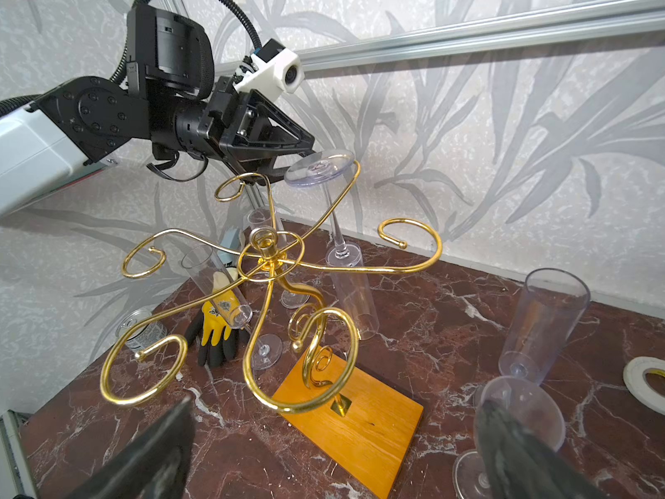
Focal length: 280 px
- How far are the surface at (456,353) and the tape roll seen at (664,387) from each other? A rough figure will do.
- 26 centimetres
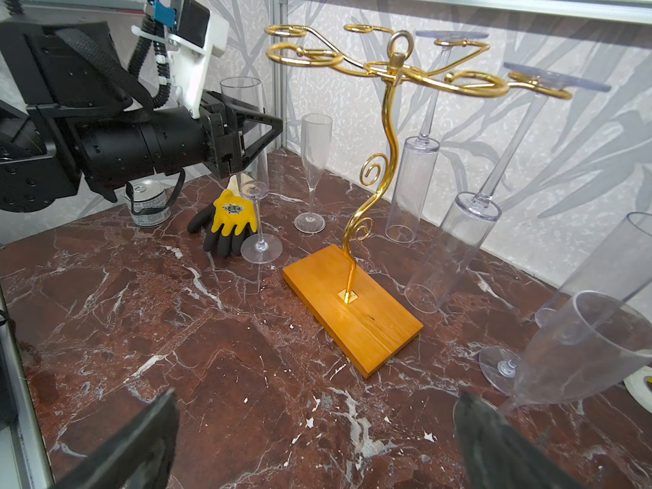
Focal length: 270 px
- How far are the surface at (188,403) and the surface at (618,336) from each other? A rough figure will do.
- 43 centimetres
